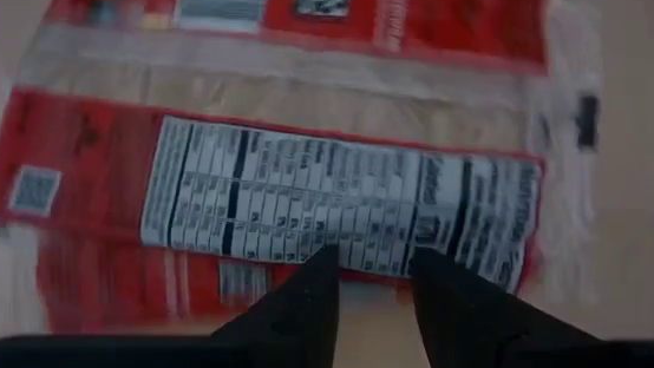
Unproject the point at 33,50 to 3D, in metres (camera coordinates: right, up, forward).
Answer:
(-0.094, 0.043, 0.128)

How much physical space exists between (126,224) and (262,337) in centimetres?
7.6

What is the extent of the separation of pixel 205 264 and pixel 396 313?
6.1 centimetres

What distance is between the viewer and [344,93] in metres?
0.117

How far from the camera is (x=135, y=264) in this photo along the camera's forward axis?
0.114 metres

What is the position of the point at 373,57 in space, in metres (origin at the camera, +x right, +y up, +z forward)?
(0.015, 0.039, 0.119)

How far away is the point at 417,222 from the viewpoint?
4.34 inches

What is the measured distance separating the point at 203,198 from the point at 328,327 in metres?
0.054

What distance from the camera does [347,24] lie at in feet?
0.396

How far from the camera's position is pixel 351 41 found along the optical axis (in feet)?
0.394

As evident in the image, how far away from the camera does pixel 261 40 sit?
0.401ft

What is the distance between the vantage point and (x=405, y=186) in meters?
0.111

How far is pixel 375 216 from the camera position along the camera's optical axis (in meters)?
0.110

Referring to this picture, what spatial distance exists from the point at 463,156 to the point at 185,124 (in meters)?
0.083

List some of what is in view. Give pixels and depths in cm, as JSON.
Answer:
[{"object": "top bag", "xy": [332, 207], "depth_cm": 11.1}]
